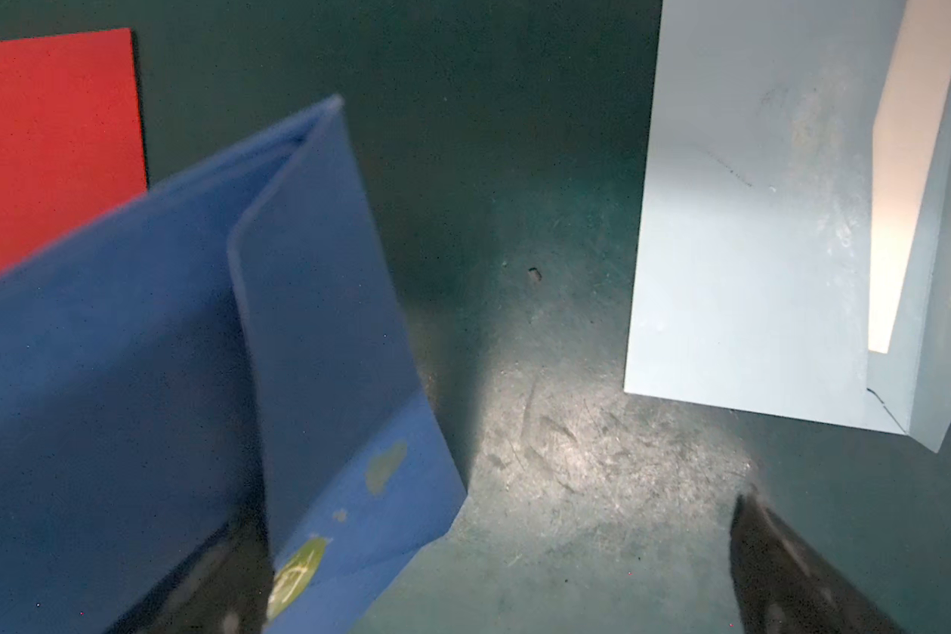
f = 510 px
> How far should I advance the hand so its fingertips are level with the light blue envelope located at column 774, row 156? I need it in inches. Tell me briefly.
Approximately 5.2 inches.
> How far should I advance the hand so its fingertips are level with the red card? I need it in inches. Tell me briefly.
Approximately 7.1 inches.
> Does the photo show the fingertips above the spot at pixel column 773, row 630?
Yes.
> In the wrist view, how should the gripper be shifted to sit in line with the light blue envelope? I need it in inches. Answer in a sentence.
Jog 4.3 inches right and 1.1 inches up.
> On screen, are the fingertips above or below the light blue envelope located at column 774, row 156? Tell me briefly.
The fingertips appear below the light blue envelope located at column 774, row 156 in the photo.
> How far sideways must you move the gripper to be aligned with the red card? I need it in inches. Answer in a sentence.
It's 8.9 inches left.
